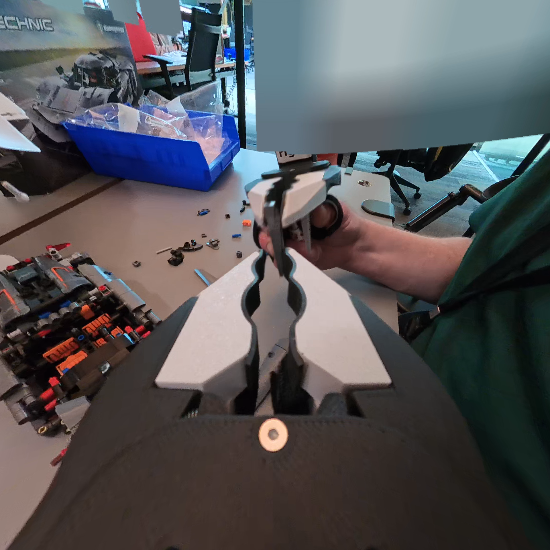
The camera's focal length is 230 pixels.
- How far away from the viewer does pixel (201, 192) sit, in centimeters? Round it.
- 50 centimetres
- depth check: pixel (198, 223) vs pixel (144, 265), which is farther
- Pixel (198, 223)
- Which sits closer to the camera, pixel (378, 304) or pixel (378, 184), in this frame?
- Pixel (378, 304)
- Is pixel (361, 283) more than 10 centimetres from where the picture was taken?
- Yes
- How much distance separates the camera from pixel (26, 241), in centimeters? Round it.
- 36 centimetres
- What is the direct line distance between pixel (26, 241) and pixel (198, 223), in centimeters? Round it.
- 26 centimetres
